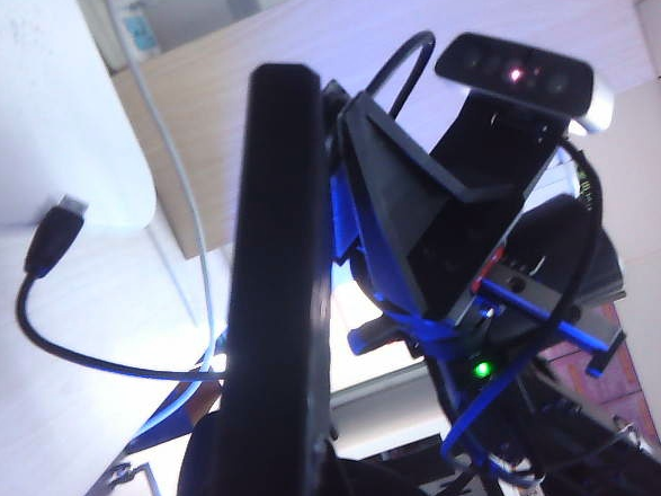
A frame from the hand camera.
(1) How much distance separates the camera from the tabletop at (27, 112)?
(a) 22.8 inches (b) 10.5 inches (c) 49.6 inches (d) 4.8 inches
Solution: b
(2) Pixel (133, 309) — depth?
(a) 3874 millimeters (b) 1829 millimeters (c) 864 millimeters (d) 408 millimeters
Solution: d
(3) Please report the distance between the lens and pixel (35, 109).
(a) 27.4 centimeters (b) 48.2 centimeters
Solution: a
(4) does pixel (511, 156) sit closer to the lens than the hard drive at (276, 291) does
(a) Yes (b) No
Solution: b
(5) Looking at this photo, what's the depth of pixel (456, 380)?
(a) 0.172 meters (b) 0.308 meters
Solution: b
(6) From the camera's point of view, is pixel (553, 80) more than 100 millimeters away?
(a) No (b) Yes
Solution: b
